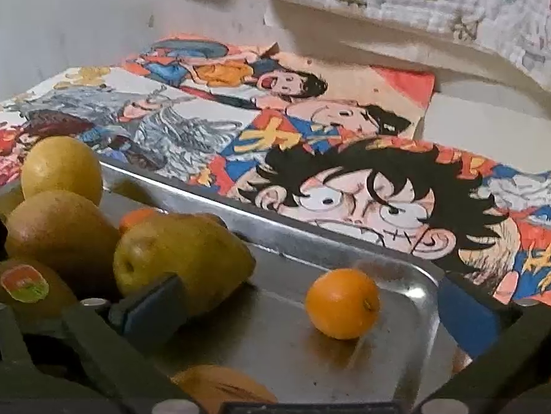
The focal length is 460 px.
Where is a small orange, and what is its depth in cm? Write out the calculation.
Location: (341, 301)
Edges: (313, 283), (373, 323)
Size in the image = sqrt((373 - 313)**2 + (323 - 283)**2) = 72 px
Actual size ~ 3.4 cm
Distance = focal length * actual size / size in the image = 460 * 3.4 / 72 = 21.7 cm
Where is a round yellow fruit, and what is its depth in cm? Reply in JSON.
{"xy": [58, 164], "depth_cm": 24.7}
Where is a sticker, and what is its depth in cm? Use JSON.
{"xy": [24, 283], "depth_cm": 15.5}
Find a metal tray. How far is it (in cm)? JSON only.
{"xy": [263, 334], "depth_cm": 21.2}
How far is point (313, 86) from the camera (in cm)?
50.3
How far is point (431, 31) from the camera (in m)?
0.462
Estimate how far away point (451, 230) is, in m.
0.293
